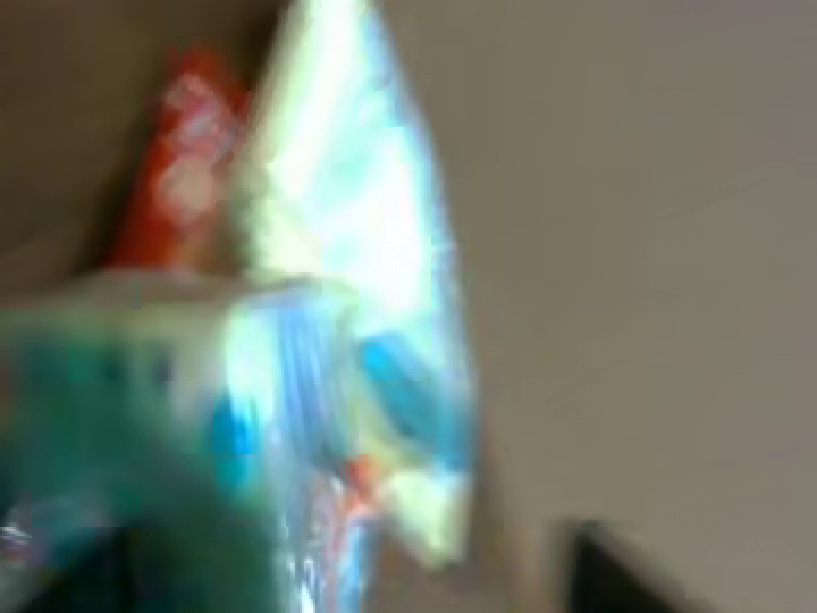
the red packet at <164, 237> distance from fingertips: 5.0 inches
